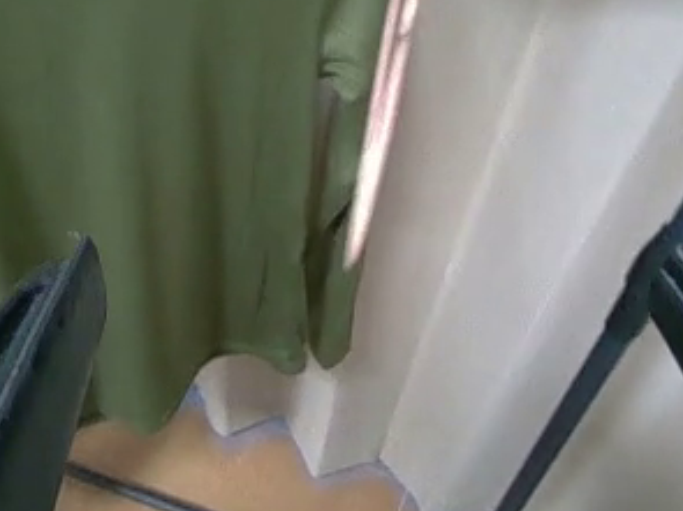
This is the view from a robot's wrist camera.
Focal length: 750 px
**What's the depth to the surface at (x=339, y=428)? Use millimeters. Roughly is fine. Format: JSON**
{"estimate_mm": 1157}

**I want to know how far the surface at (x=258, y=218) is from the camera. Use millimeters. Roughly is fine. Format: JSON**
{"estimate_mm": 781}

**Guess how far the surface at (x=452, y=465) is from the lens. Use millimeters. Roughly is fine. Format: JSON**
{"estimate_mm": 1166}

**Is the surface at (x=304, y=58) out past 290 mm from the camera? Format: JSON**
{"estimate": true}

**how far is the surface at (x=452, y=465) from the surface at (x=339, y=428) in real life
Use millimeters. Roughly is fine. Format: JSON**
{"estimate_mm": 189}

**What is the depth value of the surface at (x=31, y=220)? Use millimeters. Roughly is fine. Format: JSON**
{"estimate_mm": 665}

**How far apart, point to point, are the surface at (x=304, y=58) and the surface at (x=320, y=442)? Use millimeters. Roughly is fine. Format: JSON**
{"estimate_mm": 700}

